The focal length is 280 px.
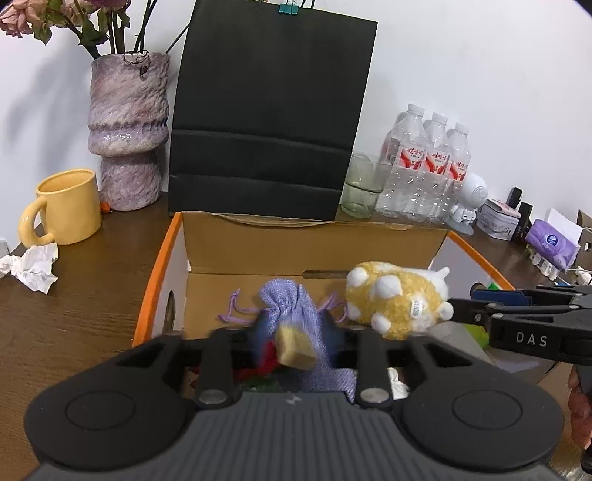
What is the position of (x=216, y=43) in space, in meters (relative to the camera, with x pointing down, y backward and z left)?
(-0.265, -0.276, 0.102)

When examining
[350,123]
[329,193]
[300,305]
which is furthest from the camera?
[329,193]

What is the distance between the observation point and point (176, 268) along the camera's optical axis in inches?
8.54

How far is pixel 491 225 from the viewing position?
56.5 centimetres

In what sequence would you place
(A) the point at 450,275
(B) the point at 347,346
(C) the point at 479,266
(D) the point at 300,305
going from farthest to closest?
(A) the point at 450,275, (C) the point at 479,266, (D) the point at 300,305, (B) the point at 347,346

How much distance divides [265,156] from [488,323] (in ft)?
1.081

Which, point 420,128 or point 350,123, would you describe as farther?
point 420,128

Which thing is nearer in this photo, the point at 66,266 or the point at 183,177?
the point at 66,266

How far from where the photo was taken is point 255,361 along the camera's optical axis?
0.300ft

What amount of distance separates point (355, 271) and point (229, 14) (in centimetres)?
35.6

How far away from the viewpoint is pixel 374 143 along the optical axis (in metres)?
0.499

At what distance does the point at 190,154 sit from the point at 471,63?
597mm

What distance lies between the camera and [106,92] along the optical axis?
0.262m

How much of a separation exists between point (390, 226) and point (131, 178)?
0.368 metres

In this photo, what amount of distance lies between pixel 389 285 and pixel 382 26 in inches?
18.70

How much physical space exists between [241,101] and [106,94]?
19.3cm

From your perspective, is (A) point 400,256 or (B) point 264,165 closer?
(A) point 400,256

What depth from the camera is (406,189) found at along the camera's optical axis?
50.0 centimetres

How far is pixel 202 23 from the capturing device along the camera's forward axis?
0.256m

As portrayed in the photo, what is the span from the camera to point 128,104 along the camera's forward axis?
28.3cm

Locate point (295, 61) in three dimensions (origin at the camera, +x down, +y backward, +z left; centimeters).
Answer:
(-24.6, -30.6, -0.1)

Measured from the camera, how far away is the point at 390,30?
1.220ft

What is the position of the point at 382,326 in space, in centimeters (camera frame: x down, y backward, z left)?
(5.9, -19.5, -6.6)
